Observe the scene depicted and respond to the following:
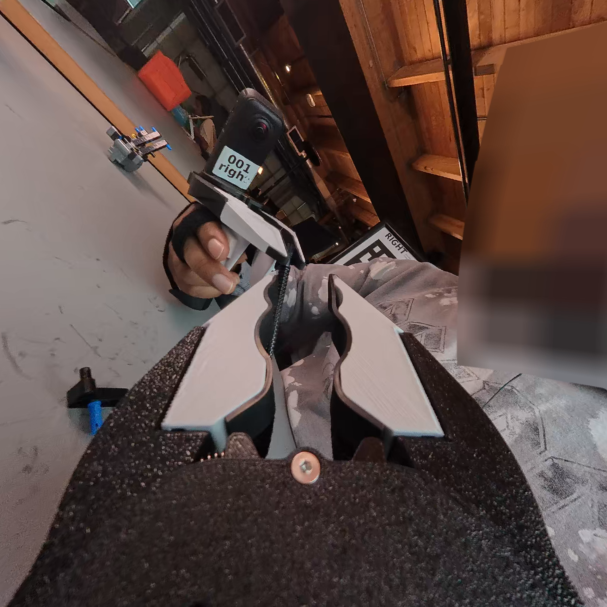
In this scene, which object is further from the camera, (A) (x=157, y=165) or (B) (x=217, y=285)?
(A) (x=157, y=165)

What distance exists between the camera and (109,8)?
2795 mm

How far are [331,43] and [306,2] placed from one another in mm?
491

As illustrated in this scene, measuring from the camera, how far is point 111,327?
0.610 ft

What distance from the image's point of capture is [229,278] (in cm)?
19.9

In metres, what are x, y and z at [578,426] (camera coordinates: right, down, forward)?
(0.249, 0.112, 0.230)

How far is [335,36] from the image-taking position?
3.16 m

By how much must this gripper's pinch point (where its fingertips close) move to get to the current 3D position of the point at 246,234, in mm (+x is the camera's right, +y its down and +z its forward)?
(-38, -32, 18)

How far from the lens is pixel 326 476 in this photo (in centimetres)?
5.0

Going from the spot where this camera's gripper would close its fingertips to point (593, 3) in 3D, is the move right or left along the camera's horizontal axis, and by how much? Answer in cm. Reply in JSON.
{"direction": "right", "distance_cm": 198.6}

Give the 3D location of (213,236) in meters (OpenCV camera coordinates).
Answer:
(-0.067, -0.050, 0.191)

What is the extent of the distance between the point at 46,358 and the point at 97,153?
36.8 cm

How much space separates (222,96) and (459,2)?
414.2cm

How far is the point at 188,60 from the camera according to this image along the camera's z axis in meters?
4.33

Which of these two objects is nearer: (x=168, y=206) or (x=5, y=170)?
(x=5, y=170)

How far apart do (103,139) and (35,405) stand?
1.591 feet

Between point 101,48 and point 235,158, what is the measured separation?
1220 millimetres

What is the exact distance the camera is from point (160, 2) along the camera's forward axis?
3.79m

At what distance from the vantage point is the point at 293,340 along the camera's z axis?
0.48 metres

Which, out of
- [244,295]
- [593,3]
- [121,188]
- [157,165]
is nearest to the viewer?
[244,295]

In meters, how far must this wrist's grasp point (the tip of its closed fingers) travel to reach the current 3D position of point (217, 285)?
0.08

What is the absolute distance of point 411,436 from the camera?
6.2 cm

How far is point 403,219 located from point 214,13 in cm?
455.1

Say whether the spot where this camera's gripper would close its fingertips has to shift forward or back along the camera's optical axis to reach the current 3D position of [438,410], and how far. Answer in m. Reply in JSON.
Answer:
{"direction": "back", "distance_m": 0.086}

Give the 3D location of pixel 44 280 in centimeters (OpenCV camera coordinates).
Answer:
(-16.8, -1.5, 16.5)

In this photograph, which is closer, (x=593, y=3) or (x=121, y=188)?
(x=121, y=188)

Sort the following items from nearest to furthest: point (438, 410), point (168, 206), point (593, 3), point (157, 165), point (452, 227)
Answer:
point (438, 410) < point (168, 206) < point (157, 165) < point (593, 3) < point (452, 227)
